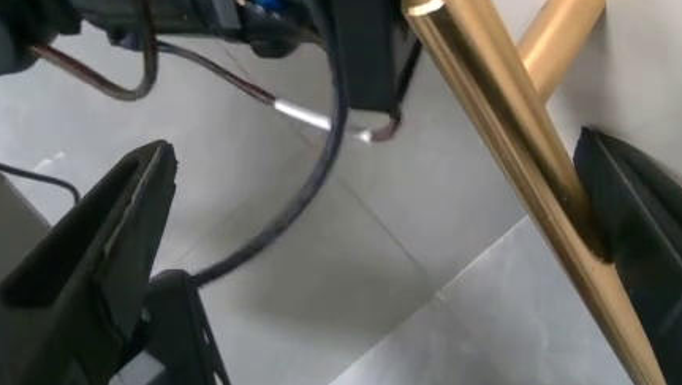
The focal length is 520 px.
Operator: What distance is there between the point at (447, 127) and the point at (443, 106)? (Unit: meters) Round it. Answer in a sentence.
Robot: Going straight from the point at (447, 127) to the point at (443, 106) covers 0.03 m.
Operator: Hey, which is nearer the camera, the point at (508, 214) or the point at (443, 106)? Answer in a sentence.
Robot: The point at (508, 214) and the point at (443, 106) differ in depth, and the closer of them is the point at (443, 106).
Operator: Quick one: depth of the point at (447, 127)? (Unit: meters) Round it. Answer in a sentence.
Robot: Relative to the camera, the point at (447, 127) sits at a depth of 0.72 m.
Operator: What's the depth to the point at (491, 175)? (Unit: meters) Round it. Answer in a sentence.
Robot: The estimated depth of the point at (491, 175) from the camera is 0.78 m.
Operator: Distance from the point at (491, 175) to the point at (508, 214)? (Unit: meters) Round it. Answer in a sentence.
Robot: The point at (508, 214) and the point at (491, 175) are 0.09 m apart.
